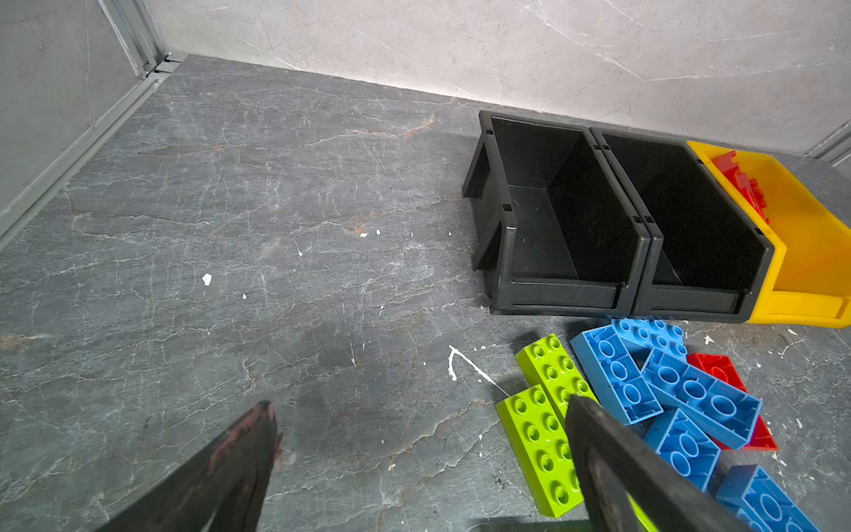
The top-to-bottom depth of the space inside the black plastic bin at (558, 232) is 3.0 inches.
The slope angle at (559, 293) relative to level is 54 degrees.
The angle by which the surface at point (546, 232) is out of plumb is 87 degrees.
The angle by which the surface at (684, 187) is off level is 86 degrees.
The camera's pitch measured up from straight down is 35 degrees.
